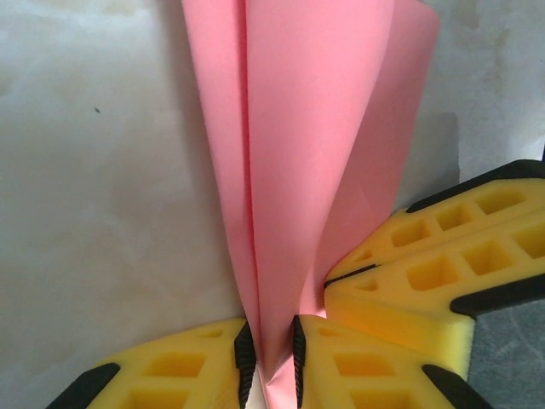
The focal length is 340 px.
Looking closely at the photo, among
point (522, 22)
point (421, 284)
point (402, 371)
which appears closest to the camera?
point (402, 371)

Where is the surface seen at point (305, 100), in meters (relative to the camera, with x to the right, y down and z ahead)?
(0.008, -0.023, 0.072)

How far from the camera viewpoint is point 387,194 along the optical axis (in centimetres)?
10.4

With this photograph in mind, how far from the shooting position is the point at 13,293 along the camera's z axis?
6.1 cm

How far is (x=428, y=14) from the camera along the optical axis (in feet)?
0.31

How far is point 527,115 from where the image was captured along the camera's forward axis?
0.442ft

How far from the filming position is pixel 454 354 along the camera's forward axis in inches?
2.60

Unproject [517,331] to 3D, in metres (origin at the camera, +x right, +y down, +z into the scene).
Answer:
(0.046, 0.023, 0.061)

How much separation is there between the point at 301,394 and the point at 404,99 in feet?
0.28

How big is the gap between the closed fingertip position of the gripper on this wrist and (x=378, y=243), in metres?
0.04

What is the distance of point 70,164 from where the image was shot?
6.1 centimetres

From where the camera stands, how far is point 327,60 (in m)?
0.07

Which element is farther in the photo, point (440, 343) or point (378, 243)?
point (378, 243)

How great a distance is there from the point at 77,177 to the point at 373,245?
78mm

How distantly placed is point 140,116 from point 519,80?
13.8cm

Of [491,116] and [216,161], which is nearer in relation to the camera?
[216,161]

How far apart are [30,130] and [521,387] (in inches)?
4.07

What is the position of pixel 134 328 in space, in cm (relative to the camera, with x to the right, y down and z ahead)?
(-3.0, 2.7, 7.5)

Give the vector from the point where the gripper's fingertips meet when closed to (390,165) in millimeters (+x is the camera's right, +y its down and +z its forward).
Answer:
(37, -47, 8)

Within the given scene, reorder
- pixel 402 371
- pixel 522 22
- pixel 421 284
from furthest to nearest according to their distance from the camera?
1. pixel 522 22
2. pixel 421 284
3. pixel 402 371

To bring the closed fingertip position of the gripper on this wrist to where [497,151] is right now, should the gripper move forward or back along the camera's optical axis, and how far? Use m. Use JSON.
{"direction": "forward", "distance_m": 0.037}

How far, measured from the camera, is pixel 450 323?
6.4cm

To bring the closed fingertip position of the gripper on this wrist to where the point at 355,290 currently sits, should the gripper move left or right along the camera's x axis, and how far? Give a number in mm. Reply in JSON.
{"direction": "right", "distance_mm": 22}

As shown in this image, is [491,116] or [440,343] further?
[491,116]

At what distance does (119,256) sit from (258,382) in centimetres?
6.0

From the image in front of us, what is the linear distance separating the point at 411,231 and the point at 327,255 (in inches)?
1.05

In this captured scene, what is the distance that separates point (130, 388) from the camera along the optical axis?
57 mm
